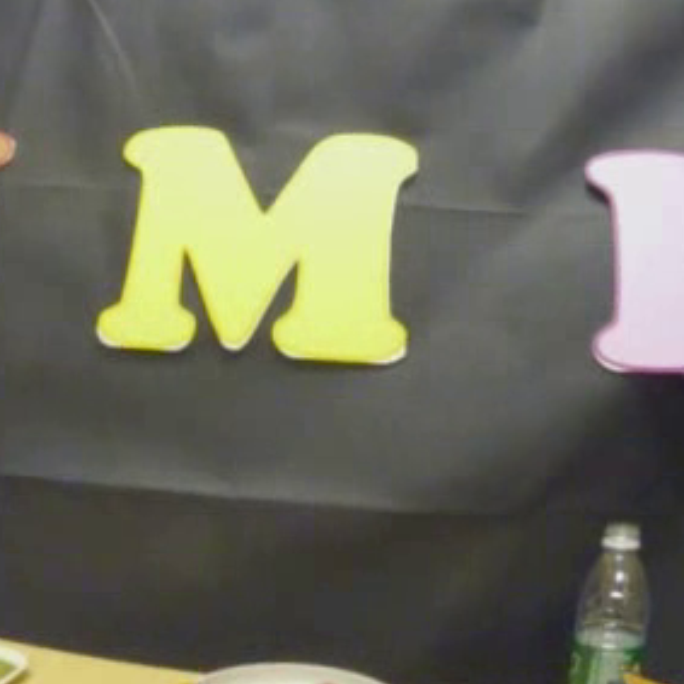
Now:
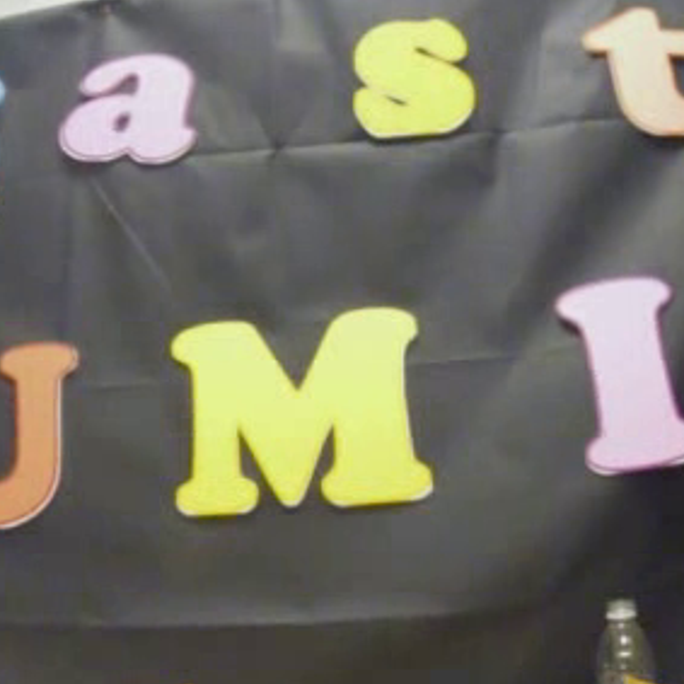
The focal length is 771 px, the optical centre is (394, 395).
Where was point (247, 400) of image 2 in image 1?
[202, 217]
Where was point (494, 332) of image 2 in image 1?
[508, 184]
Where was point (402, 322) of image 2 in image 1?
[401, 155]
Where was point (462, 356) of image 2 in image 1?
[466, 205]
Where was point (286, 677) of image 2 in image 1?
[192, 562]
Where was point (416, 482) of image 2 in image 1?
[387, 342]
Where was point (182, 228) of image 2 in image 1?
[165, 24]
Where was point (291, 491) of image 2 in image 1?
[235, 332]
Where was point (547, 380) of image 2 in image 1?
[561, 249]
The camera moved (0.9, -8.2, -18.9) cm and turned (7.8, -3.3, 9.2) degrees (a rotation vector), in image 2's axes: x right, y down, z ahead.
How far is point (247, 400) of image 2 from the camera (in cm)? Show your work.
In image 1: (202, 217)
Lens distortion: too large to triangulate
Depth ≈ 109.4 cm
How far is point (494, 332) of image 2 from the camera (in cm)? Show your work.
In image 1: (508, 184)
Lens distortion: too large to triangulate
Depth ≈ 110.6 cm
